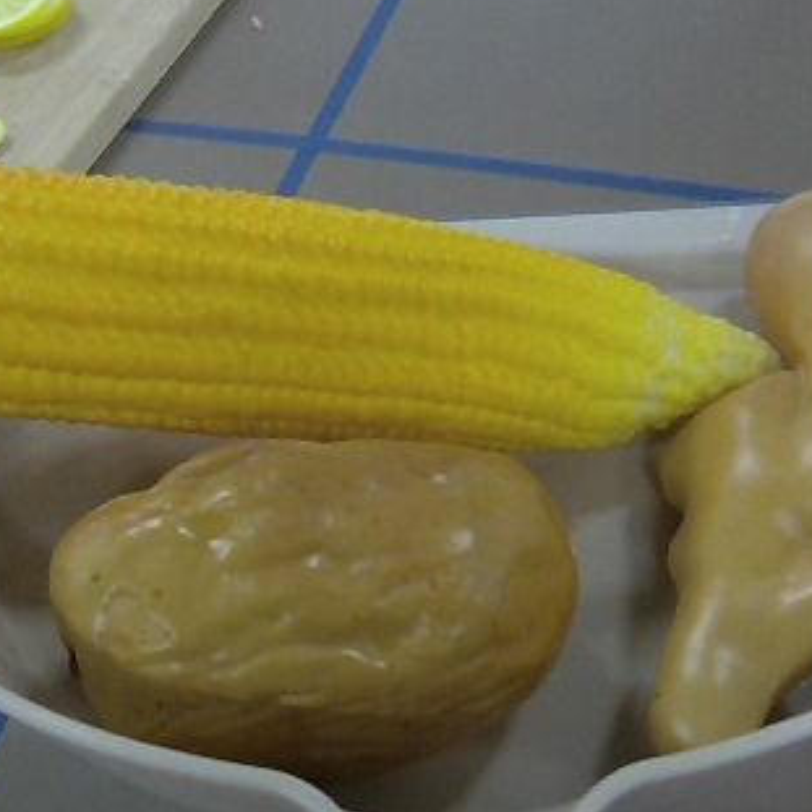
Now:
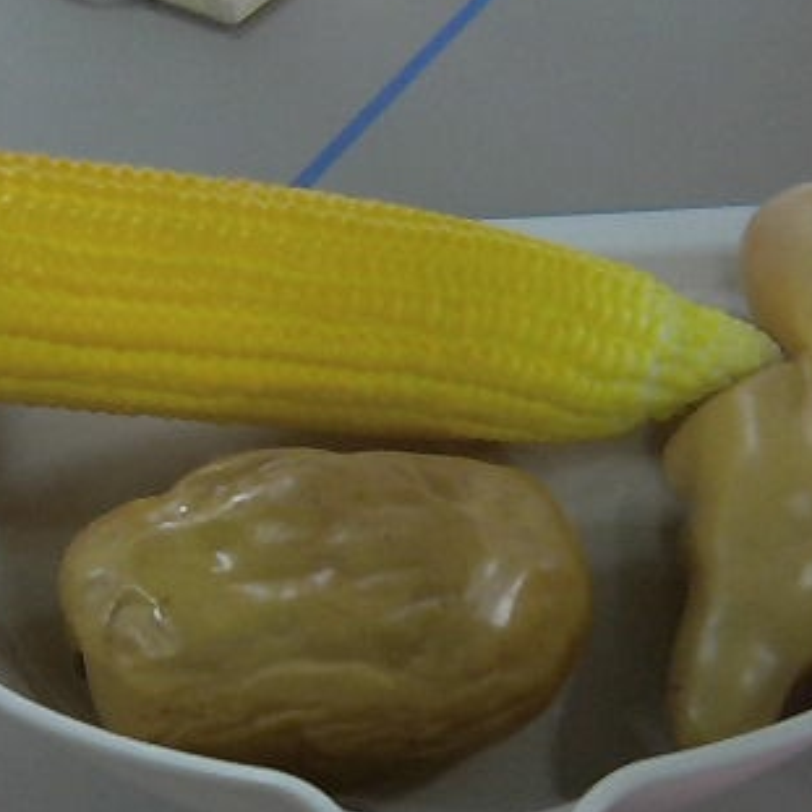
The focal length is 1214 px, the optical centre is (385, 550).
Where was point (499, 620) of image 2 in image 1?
moved
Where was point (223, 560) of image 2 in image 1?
moved
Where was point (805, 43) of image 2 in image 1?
hidden
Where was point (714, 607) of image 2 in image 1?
moved
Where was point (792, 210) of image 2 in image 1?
moved
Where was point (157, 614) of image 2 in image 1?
moved
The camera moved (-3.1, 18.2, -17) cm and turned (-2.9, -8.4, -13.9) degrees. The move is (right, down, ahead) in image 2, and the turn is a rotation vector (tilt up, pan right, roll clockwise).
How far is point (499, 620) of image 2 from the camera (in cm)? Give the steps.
Match in image 1: it moved, so can't triangulate
Depth ≈ 20.8 cm
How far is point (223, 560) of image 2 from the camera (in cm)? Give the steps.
Match in image 1: it moved, so can't triangulate
Depth ≈ 20.6 cm
